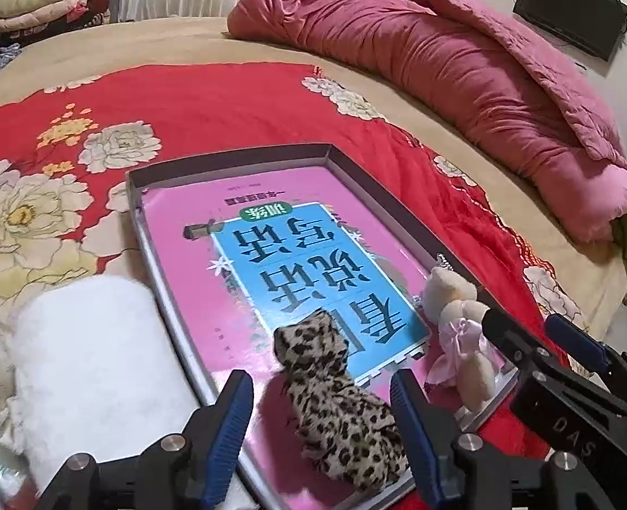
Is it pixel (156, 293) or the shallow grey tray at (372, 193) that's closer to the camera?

Pixel (156, 293)

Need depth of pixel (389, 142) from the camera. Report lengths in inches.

19.1 in

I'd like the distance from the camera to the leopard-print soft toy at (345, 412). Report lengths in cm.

15.3 cm

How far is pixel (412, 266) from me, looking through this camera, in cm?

29.5 cm

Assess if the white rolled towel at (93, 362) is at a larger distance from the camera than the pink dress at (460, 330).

No

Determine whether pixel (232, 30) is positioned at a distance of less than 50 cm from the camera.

No

